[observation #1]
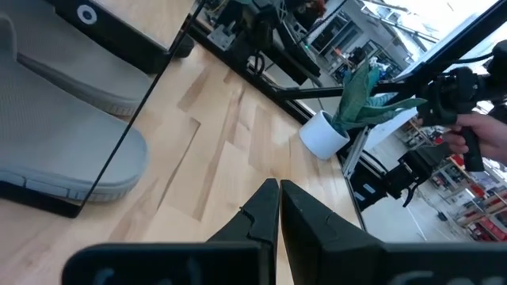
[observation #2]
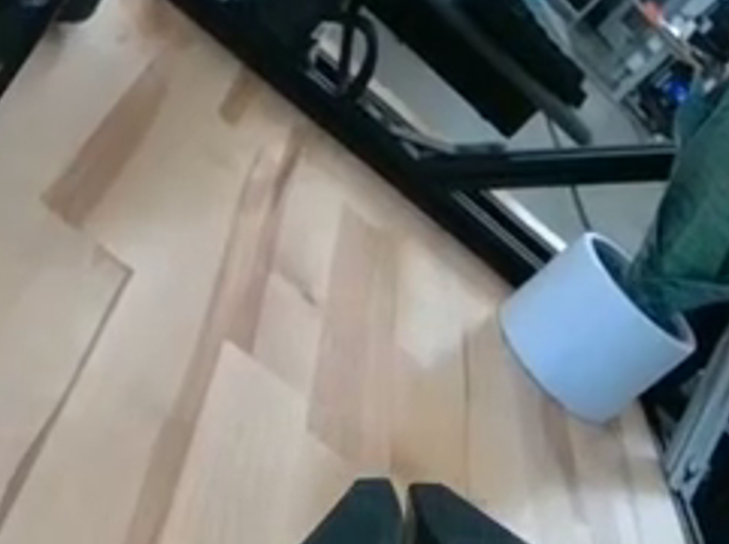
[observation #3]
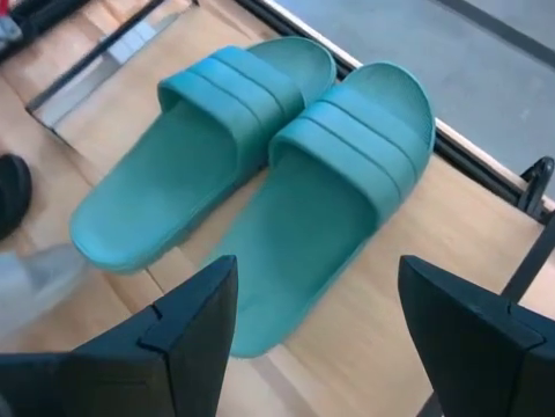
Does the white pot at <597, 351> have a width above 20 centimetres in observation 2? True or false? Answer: false
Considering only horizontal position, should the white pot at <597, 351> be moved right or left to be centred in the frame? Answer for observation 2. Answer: left
